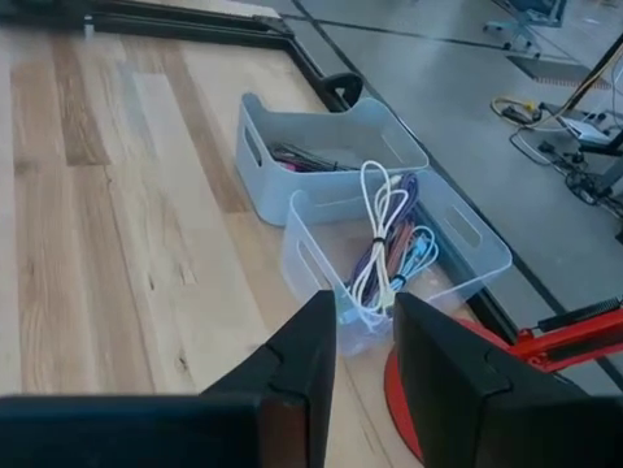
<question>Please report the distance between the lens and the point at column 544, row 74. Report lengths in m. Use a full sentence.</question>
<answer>Relative to the camera, the point at column 544, row 74 sits at a depth of 3.944 m.</answer>
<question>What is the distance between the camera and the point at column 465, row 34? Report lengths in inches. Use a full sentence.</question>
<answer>The point at column 465, row 34 appears at a camera distance of 164.2 in.</answer>
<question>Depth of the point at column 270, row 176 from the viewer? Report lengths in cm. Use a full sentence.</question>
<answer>Seen from the camera, the point at column 270, row 176 lies at a depth of 39.2 cm.</answer>
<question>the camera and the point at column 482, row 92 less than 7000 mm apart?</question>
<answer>yep</answer>
